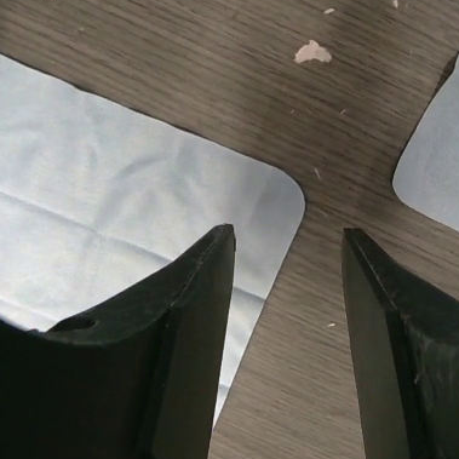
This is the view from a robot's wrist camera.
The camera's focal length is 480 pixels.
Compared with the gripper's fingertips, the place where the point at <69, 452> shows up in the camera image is lower.
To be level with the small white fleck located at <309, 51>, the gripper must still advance 3.7 centimetres.
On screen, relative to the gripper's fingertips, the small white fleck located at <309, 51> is higher.
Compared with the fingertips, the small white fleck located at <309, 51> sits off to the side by 0.7 centimetres to the right.
